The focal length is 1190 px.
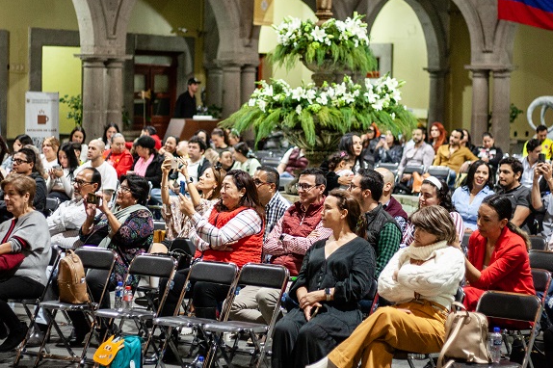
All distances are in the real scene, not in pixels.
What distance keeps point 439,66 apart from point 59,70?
7985 mm

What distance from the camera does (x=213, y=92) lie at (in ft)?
74.7

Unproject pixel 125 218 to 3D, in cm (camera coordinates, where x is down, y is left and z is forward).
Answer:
(24, 107, 852)

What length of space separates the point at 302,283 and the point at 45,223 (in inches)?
80.9

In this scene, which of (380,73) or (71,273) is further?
(380,73)

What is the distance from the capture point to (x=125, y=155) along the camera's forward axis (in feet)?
42.4

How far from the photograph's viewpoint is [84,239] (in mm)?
8822

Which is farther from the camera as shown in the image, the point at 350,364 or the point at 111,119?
the point at 111,119

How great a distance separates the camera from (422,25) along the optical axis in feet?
79.4

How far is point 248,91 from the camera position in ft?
65.8

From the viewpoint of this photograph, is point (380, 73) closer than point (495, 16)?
No

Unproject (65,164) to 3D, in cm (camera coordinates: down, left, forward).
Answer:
(-20, 211, 1198)

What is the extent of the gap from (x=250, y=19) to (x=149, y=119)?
139 inches

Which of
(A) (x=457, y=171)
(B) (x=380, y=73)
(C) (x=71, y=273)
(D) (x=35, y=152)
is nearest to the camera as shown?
(C) (x=71, y=273)

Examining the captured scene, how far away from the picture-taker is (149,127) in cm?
1388

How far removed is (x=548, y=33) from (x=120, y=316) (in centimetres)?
1783

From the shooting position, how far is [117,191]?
9608mm

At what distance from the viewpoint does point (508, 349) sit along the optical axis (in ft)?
24.5

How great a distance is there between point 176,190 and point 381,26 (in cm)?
1600

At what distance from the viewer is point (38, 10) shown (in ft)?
66.6

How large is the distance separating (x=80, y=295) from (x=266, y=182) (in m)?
1.59

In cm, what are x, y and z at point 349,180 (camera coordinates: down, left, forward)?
(-2, -53, 868)

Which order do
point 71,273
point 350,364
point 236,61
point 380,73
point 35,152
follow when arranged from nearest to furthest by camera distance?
1. point 350,364
2. point 71,273
3. point 35,152
4. point 236,61
5. point 380,73
